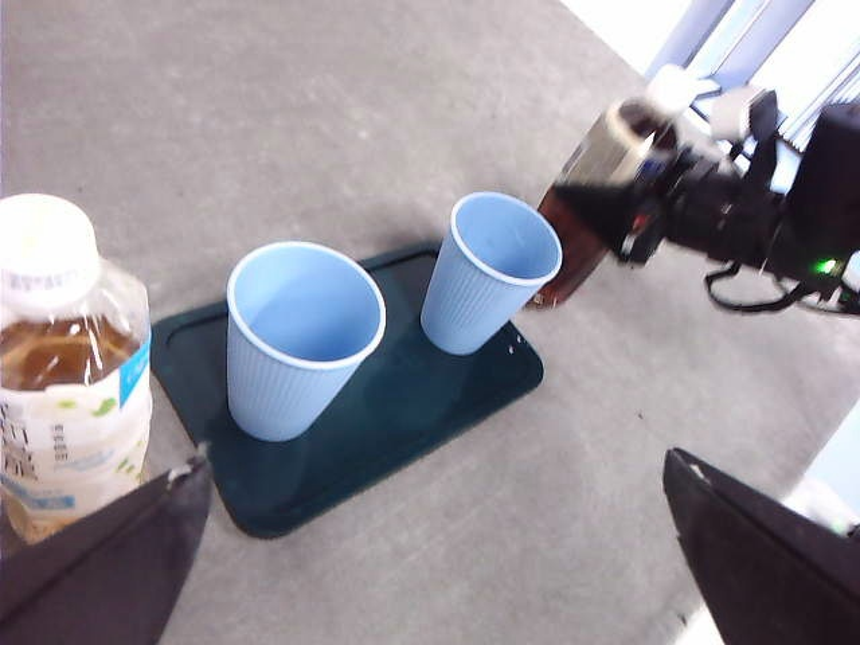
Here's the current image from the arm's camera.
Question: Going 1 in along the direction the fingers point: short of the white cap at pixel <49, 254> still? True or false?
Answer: True

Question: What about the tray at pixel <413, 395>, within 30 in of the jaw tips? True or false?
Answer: True

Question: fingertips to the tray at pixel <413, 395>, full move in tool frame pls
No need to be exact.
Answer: In the tool frame, the offset from the fingertips to the tray at pixel <413, 395> is 1 in to the left, 5 in down and 12 in forward.

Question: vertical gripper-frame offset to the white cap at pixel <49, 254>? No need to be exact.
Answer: About 1 in up.

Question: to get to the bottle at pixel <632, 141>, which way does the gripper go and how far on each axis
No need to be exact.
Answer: Looks like 5 in to the right, 2 in up and 14 in forward.

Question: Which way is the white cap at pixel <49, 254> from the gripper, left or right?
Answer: It's left for the white cap at pixel <49, 254>.

